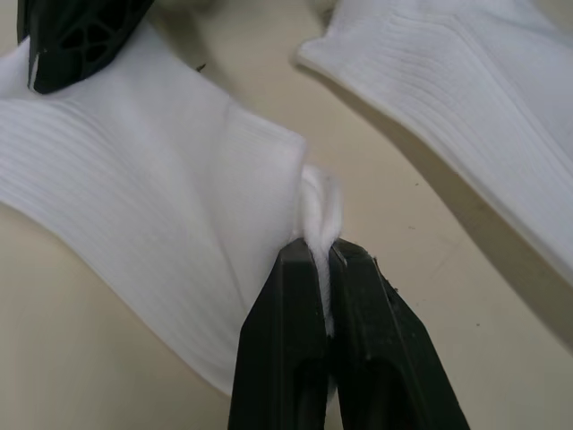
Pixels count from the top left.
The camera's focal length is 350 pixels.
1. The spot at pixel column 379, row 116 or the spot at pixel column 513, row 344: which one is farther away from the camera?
the spot at pixel column 379, row 116
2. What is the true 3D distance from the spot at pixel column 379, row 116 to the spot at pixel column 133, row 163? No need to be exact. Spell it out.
nine centimetres
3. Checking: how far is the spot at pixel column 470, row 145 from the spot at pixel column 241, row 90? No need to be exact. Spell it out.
nine centimetres
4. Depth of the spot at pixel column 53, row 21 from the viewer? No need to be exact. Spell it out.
twelve centimetres
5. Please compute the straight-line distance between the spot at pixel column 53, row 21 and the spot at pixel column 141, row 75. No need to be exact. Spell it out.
three centimetres
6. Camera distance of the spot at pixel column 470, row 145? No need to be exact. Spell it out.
twelve centimetres
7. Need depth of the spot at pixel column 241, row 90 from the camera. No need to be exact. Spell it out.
fourteen centimetres
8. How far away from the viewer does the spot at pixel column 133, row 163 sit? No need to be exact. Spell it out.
twelve centimetres
